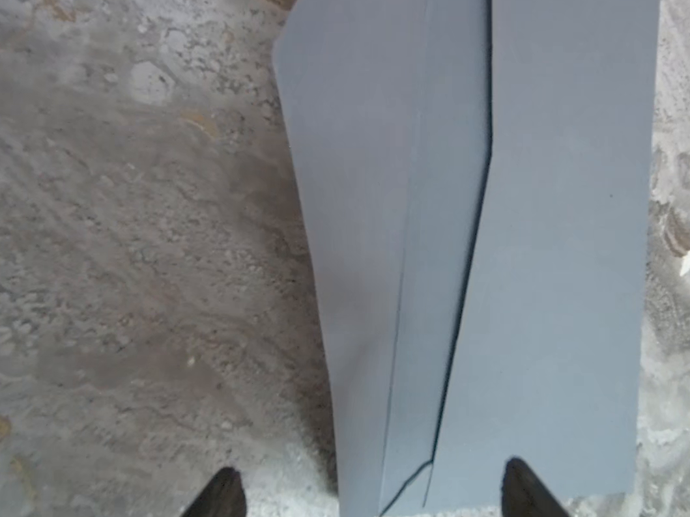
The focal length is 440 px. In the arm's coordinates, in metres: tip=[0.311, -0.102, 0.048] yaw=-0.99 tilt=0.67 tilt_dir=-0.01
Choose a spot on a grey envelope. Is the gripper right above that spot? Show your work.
Grey envelope: pixel (539, 172)
Spot straight below the gripper: (329, 430)
Gap right in the picture ≈ 0.077 m
Gap up in the picture ≈ 0.076 m
Picture right, in the arm's axes = (cos(yaw), sin(yaw)) = (cos(-0.99), sin(-0.99)) = (0.549, -0.836)
Picture up, in the arm's axes = (-sin(yaw), cos(yaw)) = (0.836, 0.549)
Move = gap right × picture right + gap up × picture up = 0.077 × (0.549, -0.836) + 0.076 × (0.836, 0.549) = (0.106, -0.023) m
Target = tip + move = (0.311, -0.102) + (0.106, -0.023) = (0.417, -0.125) m
Distance to move = √(0.106² + (-0.023)²) = 0.108 m
Lined up (within 0.02 m)? 0.108 ≥ 0.02, so no
